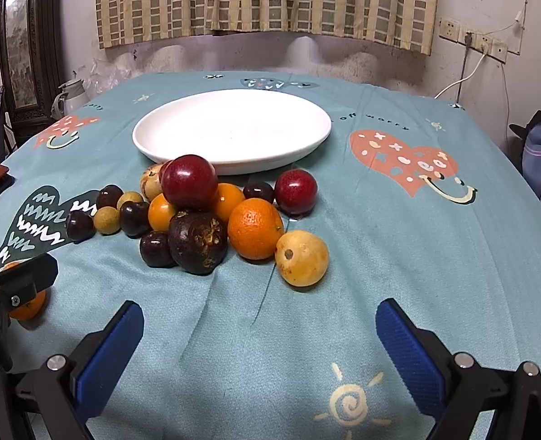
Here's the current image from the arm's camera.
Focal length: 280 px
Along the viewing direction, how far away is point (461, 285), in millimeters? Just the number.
178
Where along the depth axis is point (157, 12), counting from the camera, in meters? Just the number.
0.894
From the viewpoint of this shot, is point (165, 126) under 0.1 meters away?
no
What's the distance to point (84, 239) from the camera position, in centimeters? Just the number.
21.4
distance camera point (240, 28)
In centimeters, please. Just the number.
80.8
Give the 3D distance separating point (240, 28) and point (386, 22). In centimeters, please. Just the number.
50.2
